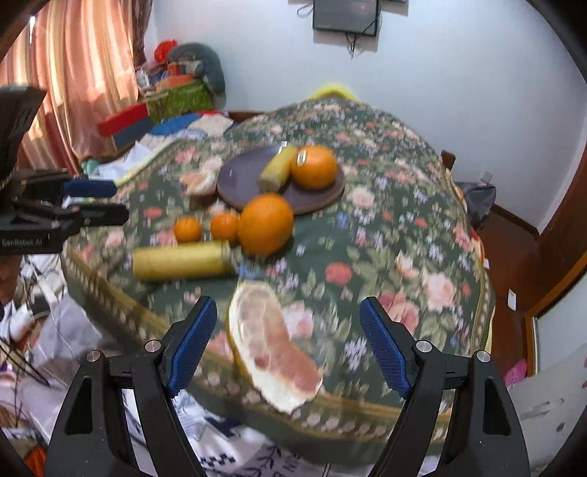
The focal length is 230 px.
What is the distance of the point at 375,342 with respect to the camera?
0.088m

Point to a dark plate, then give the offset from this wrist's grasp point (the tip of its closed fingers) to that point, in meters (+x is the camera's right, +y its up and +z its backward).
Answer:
[239, 180], offset (-0.075, 0.133, -0.208)

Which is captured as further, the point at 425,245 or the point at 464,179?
the point at 464,179

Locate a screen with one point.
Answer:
(345, 14)

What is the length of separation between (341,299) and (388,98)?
1.494 meters

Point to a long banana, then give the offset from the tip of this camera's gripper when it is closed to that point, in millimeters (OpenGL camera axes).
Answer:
(182, 259), offset (-102, 20, -73)

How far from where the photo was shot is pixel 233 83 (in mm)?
1424

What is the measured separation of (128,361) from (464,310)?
1.092 ft

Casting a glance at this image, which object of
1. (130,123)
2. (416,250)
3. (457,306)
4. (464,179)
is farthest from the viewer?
(464,179)

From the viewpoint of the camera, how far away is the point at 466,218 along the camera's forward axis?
371 mm

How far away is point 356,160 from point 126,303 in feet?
1.448

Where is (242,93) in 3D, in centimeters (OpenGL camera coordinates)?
(-34.8, 117.0, -147.2)

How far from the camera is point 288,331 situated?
187 millimetres

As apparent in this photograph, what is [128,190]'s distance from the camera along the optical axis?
330mm

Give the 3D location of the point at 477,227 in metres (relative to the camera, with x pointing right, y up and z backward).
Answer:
(1.232, 0.102, -1.084)

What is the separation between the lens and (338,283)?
22.4cm

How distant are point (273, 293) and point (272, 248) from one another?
0.151 feet

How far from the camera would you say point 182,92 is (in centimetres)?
123.5

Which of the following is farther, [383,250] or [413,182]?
[413,182]

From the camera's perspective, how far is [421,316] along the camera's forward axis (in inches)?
8.29
